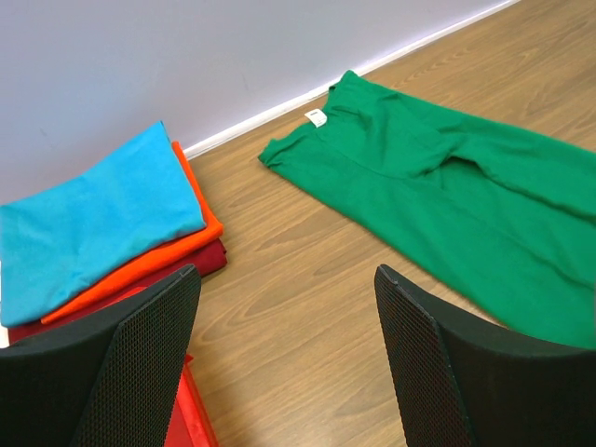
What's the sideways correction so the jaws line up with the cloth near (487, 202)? 23.7 cm to the right
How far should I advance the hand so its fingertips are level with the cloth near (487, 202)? 22.9 cm
